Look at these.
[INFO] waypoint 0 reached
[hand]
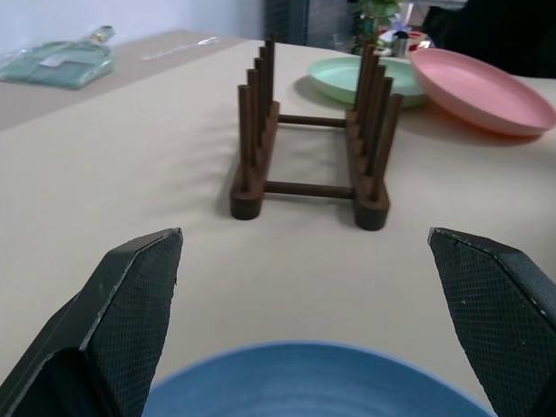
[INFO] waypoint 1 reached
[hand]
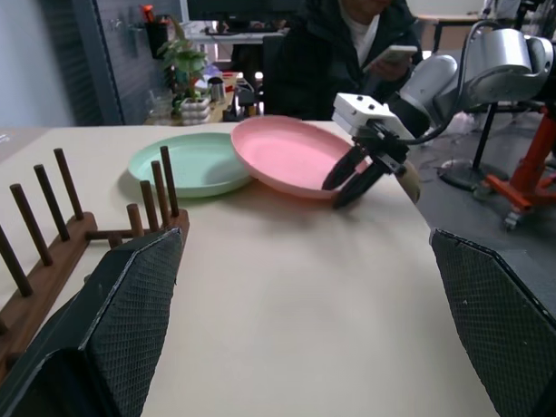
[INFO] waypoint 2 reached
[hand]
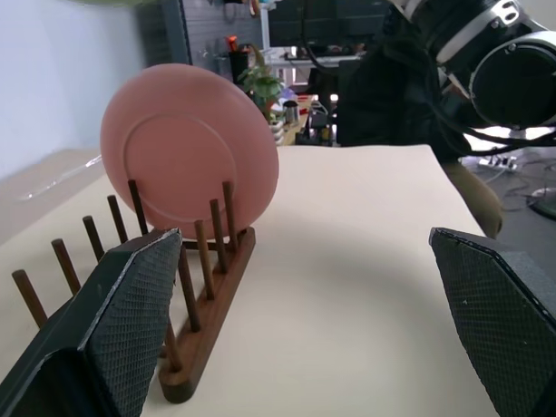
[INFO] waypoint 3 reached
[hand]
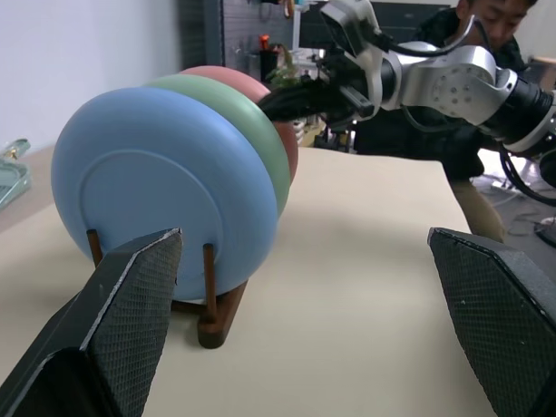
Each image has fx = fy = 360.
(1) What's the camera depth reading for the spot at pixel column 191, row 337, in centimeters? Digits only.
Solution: 30.0
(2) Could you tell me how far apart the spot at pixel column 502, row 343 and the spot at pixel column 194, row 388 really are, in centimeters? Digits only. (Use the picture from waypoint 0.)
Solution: 11.8
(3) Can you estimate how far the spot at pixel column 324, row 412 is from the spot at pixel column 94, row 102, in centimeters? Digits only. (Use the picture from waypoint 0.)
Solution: 48.3
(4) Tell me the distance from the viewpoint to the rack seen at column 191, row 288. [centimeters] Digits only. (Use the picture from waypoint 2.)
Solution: 26.9
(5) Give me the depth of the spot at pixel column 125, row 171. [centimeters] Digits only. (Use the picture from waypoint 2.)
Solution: 37.2
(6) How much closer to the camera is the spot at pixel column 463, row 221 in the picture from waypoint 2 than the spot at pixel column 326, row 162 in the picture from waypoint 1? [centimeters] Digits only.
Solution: 9.5
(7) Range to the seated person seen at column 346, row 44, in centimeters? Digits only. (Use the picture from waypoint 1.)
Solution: 93.0
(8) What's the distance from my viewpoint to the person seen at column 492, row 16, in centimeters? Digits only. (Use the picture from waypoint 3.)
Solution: 89.6
